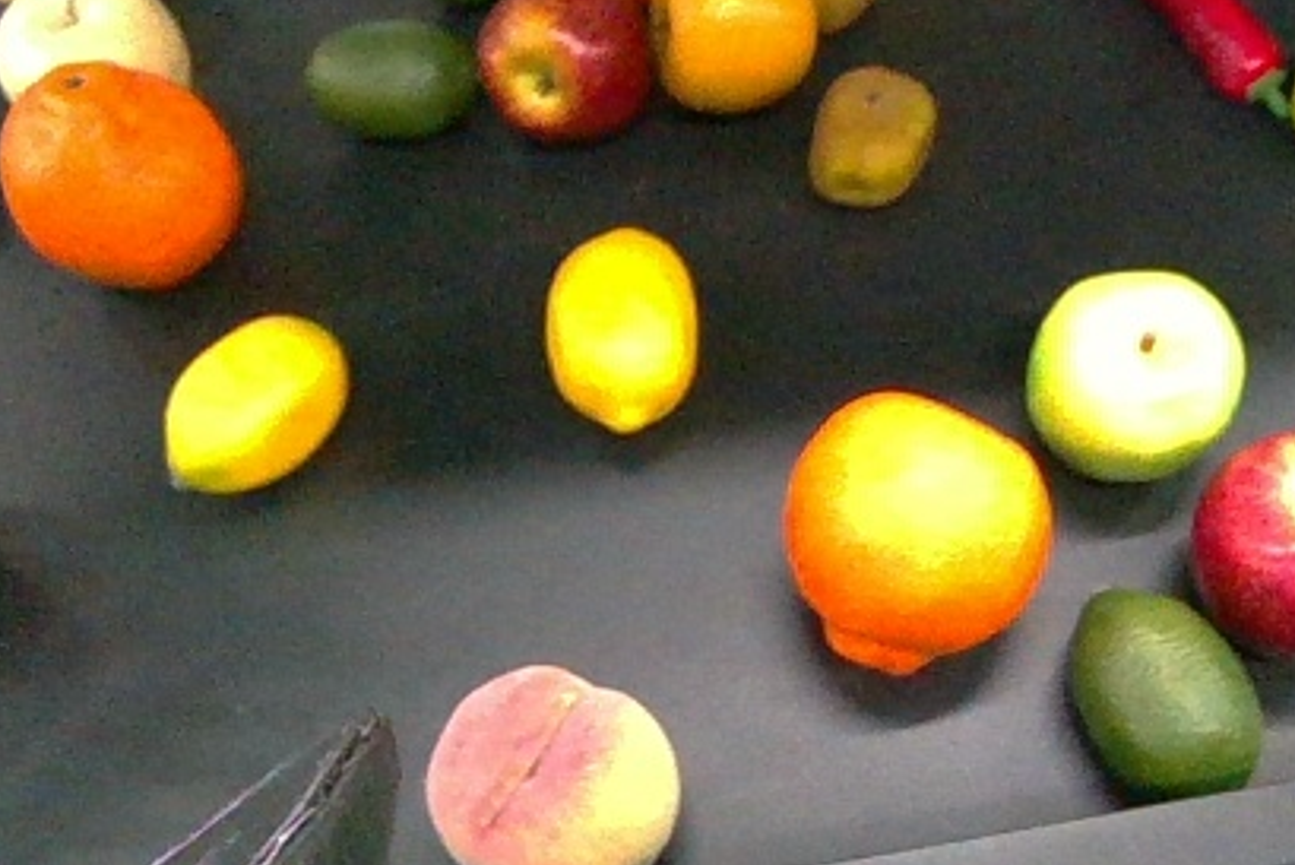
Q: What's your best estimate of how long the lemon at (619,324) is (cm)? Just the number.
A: 8.9
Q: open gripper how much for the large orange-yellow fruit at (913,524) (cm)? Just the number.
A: 9.6
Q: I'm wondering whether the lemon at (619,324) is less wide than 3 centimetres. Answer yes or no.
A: No.
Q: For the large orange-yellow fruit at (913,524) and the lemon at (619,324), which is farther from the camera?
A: lemon
